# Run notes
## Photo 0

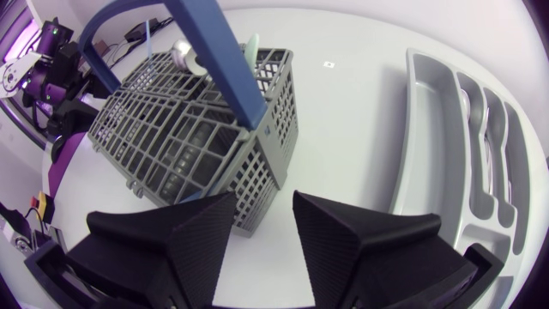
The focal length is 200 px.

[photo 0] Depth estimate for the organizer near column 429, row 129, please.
Roughly 8.0 inches.
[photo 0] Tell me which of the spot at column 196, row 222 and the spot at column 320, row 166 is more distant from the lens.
The spot at column 320, row 166.
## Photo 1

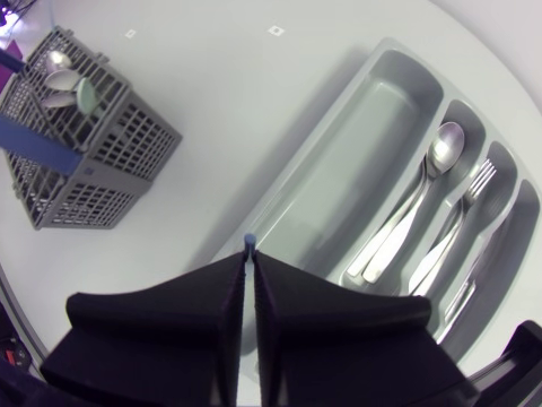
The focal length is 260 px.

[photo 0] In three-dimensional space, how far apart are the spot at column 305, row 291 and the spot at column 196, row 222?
Roughly 6.2 inches.
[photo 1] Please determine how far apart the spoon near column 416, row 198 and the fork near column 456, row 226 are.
Roughly 2.6 inches.
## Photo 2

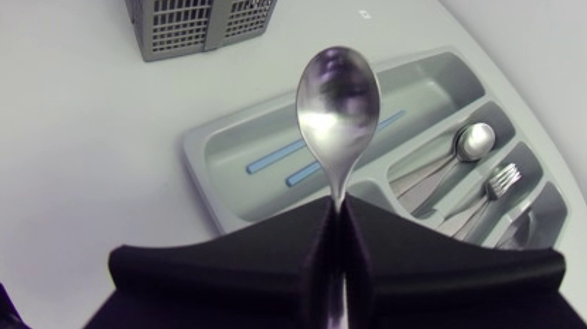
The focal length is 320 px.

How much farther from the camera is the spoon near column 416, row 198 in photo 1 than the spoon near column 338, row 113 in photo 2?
5.5 inches.
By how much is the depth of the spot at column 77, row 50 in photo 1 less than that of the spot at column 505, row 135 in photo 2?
7.0 inches.
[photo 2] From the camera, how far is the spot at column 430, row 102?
Roughly 15.1 inches.
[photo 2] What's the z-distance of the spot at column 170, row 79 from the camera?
Roughly 11.2 inches.
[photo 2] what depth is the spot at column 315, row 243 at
Roughly 2.5 inches.
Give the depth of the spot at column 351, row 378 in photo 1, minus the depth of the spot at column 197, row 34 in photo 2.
-10.0 inches.
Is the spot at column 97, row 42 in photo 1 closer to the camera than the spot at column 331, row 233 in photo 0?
No.
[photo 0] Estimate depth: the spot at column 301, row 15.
Roughly 17.0 inches.
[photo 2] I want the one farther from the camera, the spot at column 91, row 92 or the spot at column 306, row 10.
The spot at column 306, row 10.
